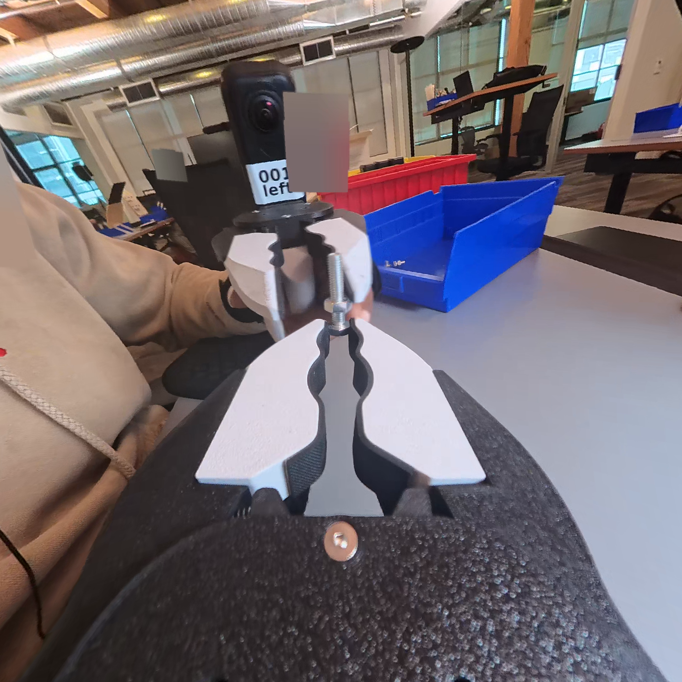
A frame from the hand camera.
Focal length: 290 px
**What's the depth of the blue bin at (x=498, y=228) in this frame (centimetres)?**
35.6 centimetres from the camera.

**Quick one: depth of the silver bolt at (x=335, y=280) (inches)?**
Depth: 4.6 inches.

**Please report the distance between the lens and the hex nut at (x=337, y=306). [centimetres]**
Roughly 12.0 centimetres from the viewpoint.

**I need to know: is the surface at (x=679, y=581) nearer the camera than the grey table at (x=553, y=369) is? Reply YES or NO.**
YES.

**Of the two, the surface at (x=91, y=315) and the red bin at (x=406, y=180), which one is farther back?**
The red bin at (x=406, y=180), by depth.

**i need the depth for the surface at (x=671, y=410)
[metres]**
0.201 metres, roughly.

